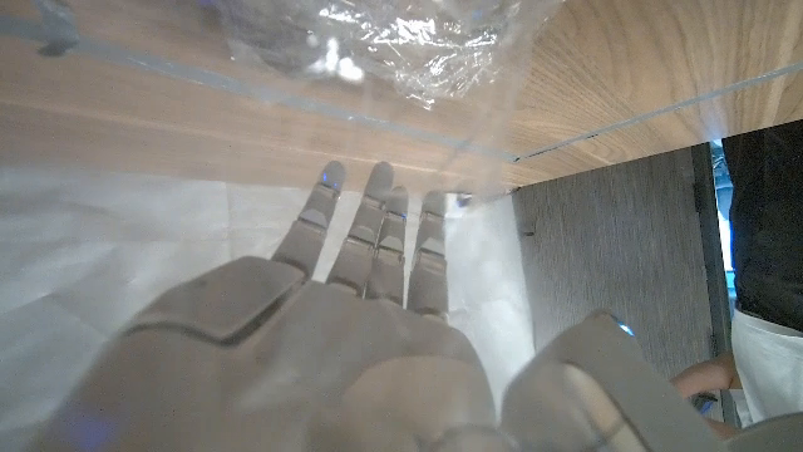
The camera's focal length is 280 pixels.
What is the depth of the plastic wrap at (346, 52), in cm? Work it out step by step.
Real span ≈ 17.1 cm
Opposite edges: (235, 52), (513, 52)
Apparent span = 513 - 235 = 278 px
Distance = focal length * real span / apparent span = 280 * 17.1 / 278 = 17.2 cm
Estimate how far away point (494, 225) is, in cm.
81.0
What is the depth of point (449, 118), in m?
0.272
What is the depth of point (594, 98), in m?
0.255
